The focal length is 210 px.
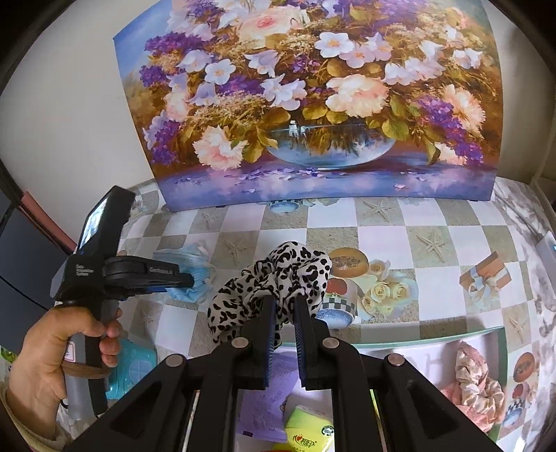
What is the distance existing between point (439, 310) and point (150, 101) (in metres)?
0.486

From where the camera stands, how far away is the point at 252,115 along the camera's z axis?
0.240 m

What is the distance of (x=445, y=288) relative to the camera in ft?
0.622

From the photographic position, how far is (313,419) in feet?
0.453

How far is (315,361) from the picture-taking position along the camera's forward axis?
0.069 m

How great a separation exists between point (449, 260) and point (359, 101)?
0.223 m

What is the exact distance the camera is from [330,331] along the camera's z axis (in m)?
0.205

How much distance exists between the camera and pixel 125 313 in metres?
0.280

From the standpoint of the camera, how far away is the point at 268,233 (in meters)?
0.294

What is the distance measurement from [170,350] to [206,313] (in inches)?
3.03

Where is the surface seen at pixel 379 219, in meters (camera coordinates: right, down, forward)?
(0.131, -0.034, 0.262)

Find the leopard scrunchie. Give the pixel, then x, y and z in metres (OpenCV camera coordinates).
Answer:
[275,275], at (-0.004, 0.019, 0.134)

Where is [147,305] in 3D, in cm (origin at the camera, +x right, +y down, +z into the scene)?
(-21.0, 9.5, 27.8)

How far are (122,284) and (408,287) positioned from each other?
28.1 cm

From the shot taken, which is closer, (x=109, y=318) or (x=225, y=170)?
(x=109, y=318)

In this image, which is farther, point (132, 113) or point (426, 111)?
point (132, 113)

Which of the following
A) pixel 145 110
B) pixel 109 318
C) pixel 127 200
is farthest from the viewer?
pixel 145 110

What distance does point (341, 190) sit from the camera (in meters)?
0.289
